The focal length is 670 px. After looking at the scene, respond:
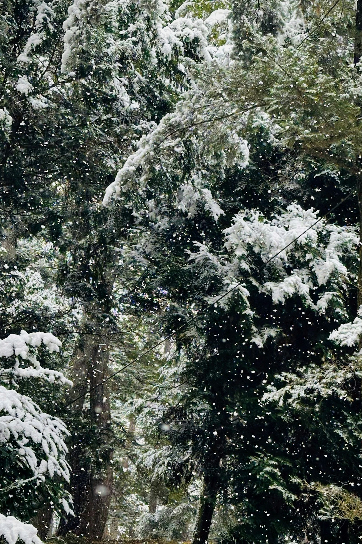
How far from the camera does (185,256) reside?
1204 cm

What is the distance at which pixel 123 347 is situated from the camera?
16.5 meters

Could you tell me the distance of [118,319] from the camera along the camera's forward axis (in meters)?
14.2

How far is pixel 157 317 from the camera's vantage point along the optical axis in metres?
12.2

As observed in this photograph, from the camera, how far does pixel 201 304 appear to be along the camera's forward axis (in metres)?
11.5

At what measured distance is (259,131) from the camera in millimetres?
11586

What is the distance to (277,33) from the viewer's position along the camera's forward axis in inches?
361

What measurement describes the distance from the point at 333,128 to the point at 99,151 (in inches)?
207

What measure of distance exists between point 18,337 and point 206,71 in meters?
4.09

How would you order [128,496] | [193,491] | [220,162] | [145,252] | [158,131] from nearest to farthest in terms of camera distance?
[158,131]
[220,162]
[145,252]
[193,491]
[128,496]

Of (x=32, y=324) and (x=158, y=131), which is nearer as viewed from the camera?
(x=158, y=131)

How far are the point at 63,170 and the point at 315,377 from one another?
551cm

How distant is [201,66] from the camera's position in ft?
32.0

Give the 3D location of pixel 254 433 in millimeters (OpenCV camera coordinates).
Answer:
(1233, 2699, 11152)

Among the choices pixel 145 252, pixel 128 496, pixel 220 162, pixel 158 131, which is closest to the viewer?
pixel 158 131

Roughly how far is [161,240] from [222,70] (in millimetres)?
4505

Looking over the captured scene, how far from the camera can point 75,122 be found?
11030 millimetres

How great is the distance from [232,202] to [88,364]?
27.7 ft

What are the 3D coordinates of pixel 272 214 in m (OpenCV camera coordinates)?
(1.58, -0.98, 11.55)

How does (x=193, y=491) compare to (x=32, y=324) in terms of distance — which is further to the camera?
(x=193, y=491)

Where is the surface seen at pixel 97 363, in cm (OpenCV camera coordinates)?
(-230, 253, 1851)

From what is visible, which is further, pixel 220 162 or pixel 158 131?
pixel 220 162

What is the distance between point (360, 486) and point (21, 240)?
1069 cm
